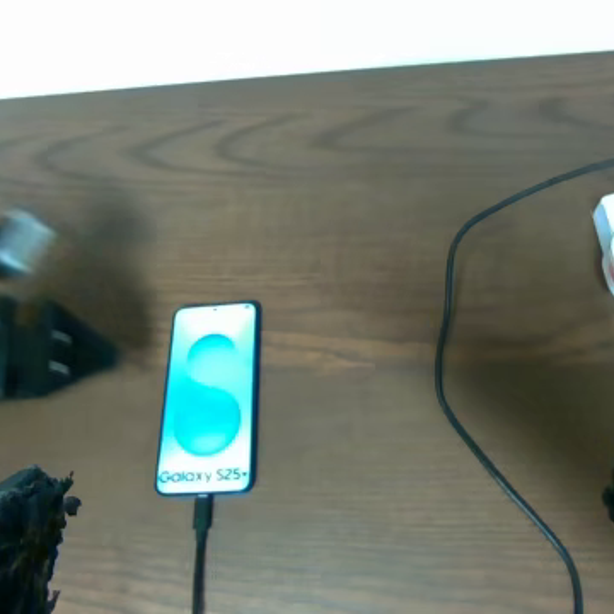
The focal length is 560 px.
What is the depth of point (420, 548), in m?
0.378
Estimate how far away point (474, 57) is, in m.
0.579
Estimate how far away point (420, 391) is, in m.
0.430
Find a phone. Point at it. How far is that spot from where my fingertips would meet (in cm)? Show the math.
Where the fingertips would meet: pixel (314, 507), depth ≈ 9.5 cm
Phone: pixel (212, 374), depth ≈ 44.9 cm
Forward = object depth - fingertip depth = 44.9 - 9.5 = 35.4 cm
Right of the fingertips ≈ -8.3 cm
Down from the fingertips ≈ 2.2 cm
Total distance = sqrt(forward^2 + right^2 + down^2) = sqrt(35.4^2 + (-8.3)^2 + 2.2^2) = 36.4 cm
